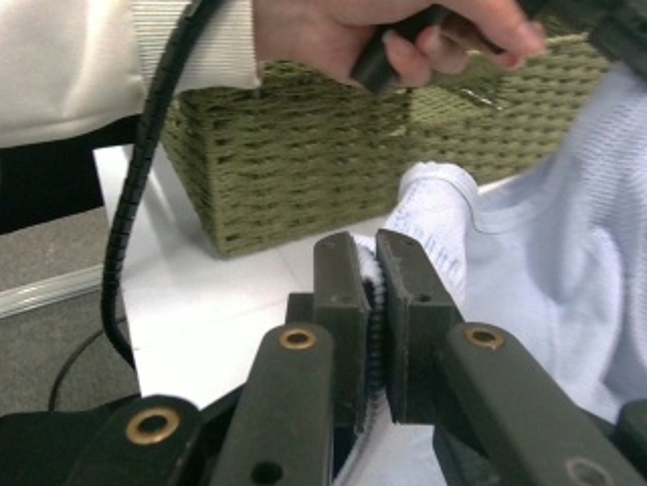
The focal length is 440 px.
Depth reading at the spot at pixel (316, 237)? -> 329 mm.
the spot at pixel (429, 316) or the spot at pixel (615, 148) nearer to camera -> The spot at pixel (429, 316).
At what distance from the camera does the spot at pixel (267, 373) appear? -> 62 mm.
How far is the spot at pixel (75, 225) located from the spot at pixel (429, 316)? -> 1537 mm.
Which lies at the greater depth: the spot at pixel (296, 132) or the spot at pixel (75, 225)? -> The spot at pixel (75, 225).
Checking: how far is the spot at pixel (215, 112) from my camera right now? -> 246 mm.
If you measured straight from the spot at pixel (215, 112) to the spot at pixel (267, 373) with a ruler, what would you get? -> 212 mm.
